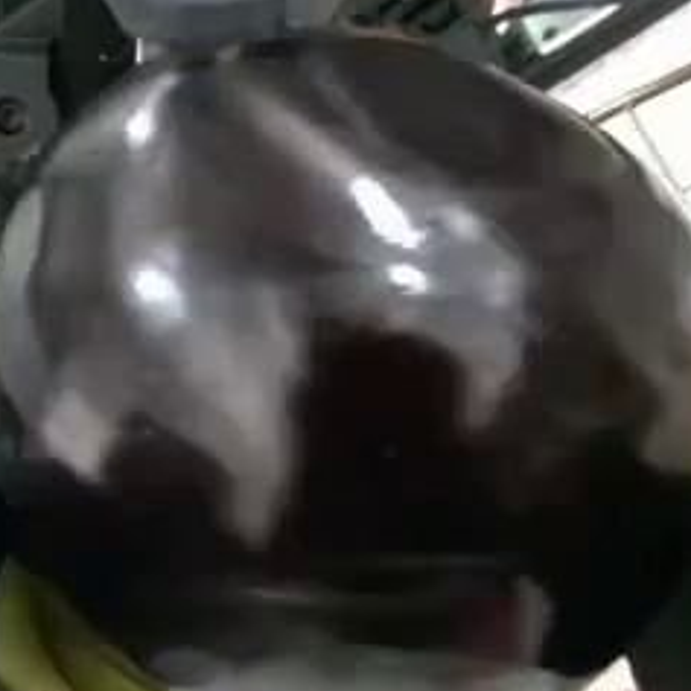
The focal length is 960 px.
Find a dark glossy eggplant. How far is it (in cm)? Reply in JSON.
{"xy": [357, 322], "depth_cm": 6.2}
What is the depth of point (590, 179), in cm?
6.9
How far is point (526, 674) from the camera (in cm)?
7.0
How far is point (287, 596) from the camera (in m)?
0.064
